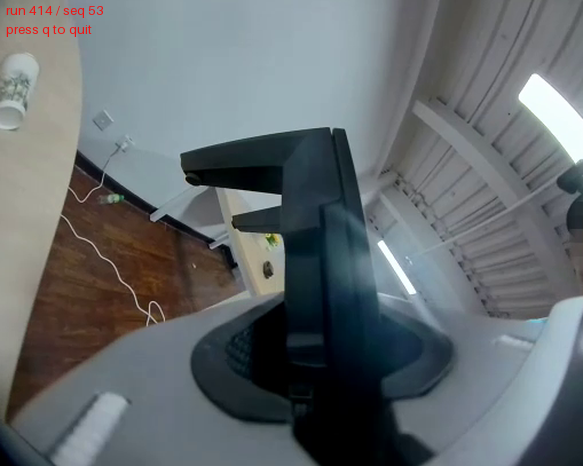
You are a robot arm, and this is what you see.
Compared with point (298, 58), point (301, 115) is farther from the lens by 37 cm.
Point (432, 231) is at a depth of 203 cm.
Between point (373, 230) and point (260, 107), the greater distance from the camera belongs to point (373, 230).
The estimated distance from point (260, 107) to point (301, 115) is 32 cm.
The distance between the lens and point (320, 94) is 96 cm.
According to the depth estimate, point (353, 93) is 102 cm from the camera.
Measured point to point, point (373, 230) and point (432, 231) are 152 cm apart.
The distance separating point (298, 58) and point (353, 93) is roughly 55 cm.
